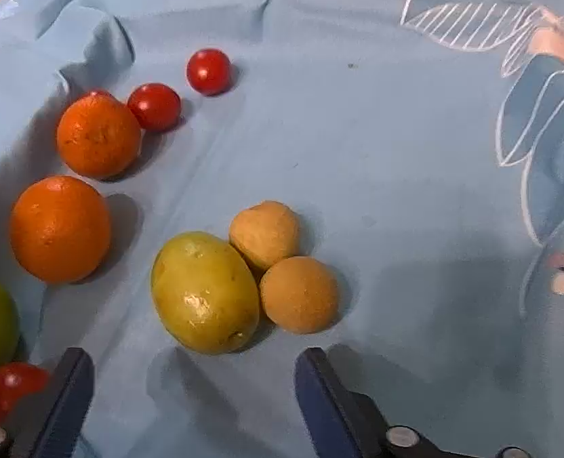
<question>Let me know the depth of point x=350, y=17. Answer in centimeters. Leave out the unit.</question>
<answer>22.3</answer>
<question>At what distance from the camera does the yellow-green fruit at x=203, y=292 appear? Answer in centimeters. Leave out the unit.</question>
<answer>12.5</answer>
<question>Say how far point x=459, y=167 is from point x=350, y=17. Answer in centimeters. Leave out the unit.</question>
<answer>11.2</answer>
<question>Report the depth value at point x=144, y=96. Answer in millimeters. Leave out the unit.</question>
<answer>201</answer>
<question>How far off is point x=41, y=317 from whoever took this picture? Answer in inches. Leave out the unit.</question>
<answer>6.2</answer>
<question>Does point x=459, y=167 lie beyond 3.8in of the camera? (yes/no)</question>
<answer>yes</answer>
